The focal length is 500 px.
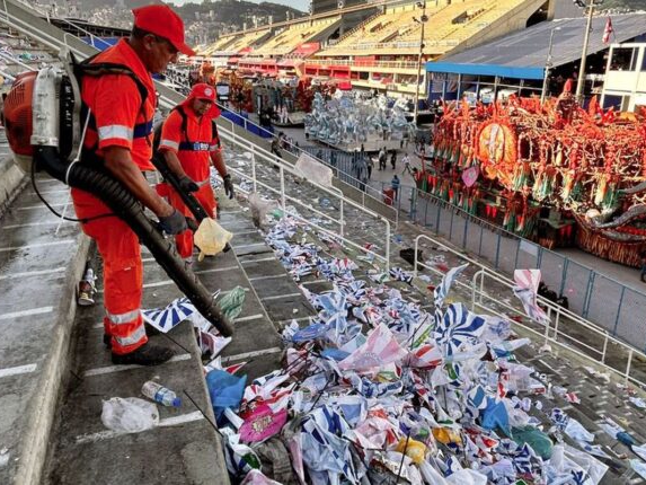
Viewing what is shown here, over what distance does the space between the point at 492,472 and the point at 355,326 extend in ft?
5.16

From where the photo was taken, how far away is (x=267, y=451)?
8.18 ft

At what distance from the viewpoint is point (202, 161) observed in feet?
16.2

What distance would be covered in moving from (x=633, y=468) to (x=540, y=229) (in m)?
11.8

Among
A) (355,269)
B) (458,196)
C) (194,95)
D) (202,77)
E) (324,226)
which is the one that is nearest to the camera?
(194,95)

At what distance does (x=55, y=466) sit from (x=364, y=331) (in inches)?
119

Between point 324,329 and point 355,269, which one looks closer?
point 324,329

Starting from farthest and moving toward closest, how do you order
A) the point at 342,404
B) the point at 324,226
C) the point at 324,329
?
the point at 324,226, the point at 324,329, the point at 342,404

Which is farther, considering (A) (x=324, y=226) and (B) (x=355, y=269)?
(A) (x=324, y=226)

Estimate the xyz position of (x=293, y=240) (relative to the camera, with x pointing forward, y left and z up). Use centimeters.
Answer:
(815, 49, 3)

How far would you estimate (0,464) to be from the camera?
5.76 feet

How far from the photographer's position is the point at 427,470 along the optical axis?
260cm

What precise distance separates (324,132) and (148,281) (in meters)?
24.0

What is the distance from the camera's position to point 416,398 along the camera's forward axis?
11.0 feet

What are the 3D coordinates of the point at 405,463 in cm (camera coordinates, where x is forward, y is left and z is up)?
(259, -42, -114)

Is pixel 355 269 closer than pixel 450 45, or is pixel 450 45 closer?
pixel 355 269

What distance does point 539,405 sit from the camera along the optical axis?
4.54 metres

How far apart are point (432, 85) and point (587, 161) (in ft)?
85.9

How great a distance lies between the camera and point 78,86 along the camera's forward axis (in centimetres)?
237

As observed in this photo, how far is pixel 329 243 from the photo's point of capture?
9.34 meters

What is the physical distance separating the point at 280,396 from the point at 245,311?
1.17 meters

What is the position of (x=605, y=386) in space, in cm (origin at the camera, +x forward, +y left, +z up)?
(657, -366, -186)

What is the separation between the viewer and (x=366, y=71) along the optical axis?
165 ft
